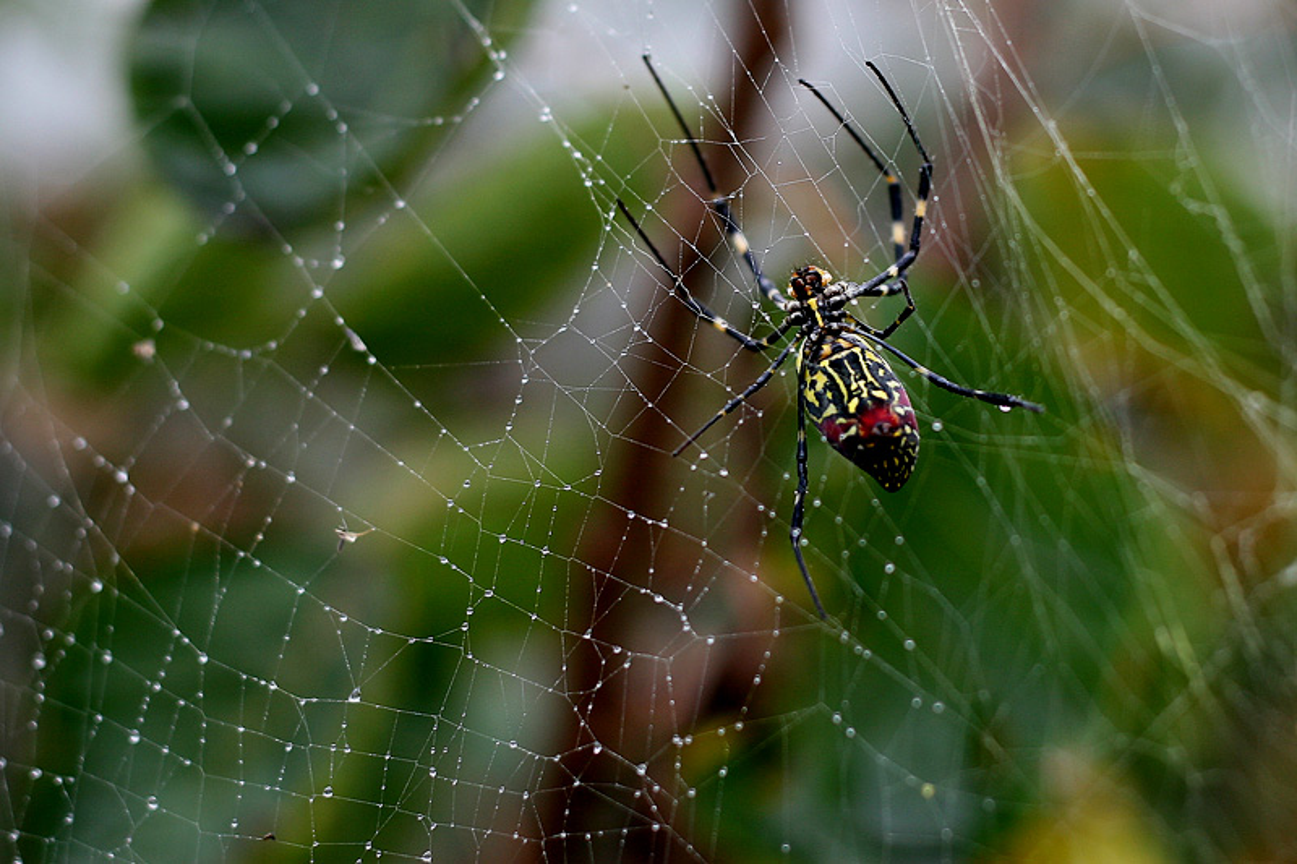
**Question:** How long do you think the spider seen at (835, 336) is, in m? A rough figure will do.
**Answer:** I'd put the spider seen at (835, 336) at 0.08 meters.

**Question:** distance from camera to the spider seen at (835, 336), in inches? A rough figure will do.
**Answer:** 7 inches or so.

